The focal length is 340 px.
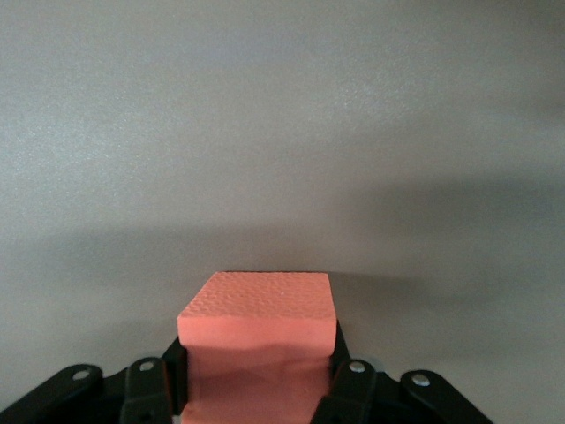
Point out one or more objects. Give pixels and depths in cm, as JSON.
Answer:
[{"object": "orange-red block", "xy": [258, 335], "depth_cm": 12.9}]

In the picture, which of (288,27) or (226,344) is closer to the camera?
(226,344)

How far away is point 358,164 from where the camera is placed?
17.1 cm

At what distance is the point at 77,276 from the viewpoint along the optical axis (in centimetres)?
18.4

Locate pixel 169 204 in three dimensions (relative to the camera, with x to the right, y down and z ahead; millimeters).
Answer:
(-60, -6, 177)

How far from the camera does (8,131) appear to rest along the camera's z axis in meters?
0.173

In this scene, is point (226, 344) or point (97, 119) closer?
point (226, 344)

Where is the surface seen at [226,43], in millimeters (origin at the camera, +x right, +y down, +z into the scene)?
(-28, -83, 165)

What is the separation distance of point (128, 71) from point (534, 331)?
25.0 cm

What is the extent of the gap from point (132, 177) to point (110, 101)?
0.128ft

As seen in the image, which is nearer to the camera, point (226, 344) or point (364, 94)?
point (226, 344)

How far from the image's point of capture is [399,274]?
179 mm

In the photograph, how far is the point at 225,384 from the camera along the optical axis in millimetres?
134

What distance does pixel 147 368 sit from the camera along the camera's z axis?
113 millimetres

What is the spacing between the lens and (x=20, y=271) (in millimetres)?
184

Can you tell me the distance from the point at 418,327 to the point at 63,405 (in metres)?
0.160

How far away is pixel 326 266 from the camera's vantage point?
180mm

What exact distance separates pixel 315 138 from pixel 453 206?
7.8cm
